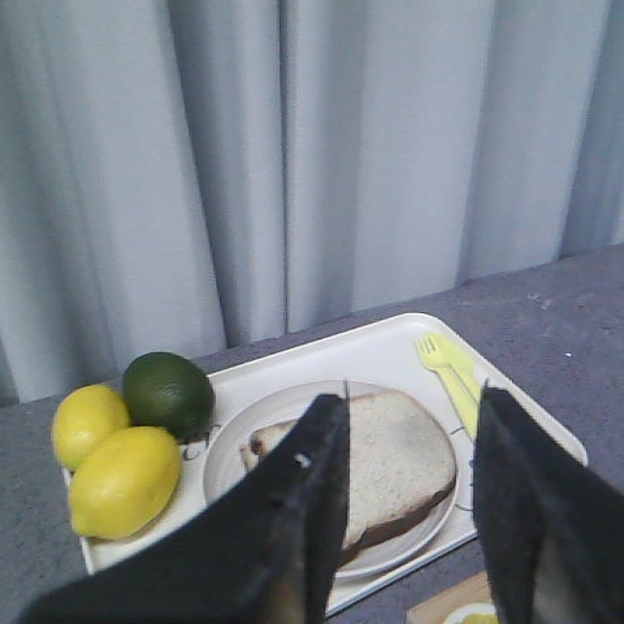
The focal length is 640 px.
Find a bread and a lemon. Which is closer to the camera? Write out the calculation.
Bread: pixel (402, 460), depth ≈ 47.5 cm
Lemon: pixel (122, 486), depth ≈ 42.9 cm
Compare the depths: 42.9 < 47.5
Answer: lemon
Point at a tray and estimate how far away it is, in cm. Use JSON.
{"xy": [376, 351], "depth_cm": 65.4}
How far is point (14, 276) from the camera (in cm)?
52.4
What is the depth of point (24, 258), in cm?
52.6
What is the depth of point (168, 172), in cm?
53.9
